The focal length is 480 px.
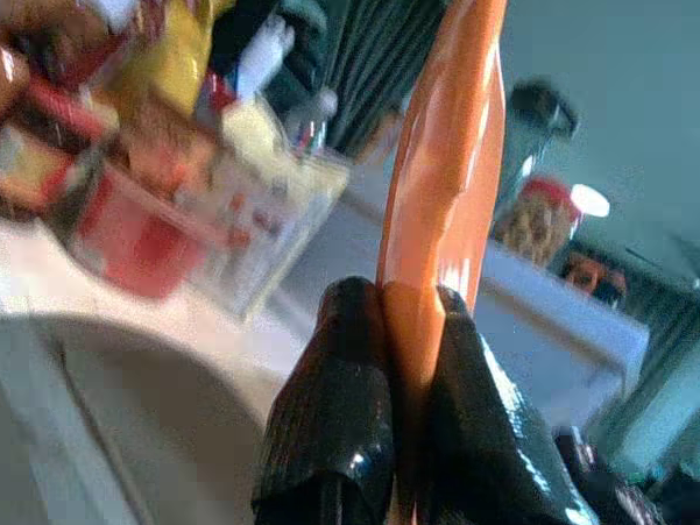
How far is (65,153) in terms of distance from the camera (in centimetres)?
38.7

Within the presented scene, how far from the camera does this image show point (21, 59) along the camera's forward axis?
367mm

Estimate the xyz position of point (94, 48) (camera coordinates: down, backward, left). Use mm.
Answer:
(-186, -406, 221)

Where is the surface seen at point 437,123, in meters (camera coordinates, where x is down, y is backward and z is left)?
(-0.022, -0.076, -0.014)

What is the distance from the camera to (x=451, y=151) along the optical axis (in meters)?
0.072

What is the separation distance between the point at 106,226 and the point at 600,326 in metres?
0.457

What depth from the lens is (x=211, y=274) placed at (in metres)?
0.544

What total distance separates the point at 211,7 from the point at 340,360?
1.675ft

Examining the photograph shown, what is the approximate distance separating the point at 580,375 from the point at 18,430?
1.496 ft

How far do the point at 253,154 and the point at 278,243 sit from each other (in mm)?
103

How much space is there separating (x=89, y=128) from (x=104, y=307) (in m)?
0.157

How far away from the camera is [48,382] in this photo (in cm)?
23.1

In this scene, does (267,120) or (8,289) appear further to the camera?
(267,120)

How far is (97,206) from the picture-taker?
40.2 cm

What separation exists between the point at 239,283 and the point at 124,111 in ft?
0.704

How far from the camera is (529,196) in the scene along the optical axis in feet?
2.449

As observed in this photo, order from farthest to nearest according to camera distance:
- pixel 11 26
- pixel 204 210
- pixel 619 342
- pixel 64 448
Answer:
1. pixel 204 210
2. pixel 619 342
3. pixel 11 26
4. pixel 64 448

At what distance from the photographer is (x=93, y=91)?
16.91 inches

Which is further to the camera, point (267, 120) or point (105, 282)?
point (267, 120)

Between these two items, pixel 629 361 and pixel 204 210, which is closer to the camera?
pixel 629 361

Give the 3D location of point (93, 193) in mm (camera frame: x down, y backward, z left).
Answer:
(-60, -408, 222)

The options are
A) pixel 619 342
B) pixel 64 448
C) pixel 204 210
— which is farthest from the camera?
pixel 204 210

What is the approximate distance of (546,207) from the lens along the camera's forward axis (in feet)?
2.396
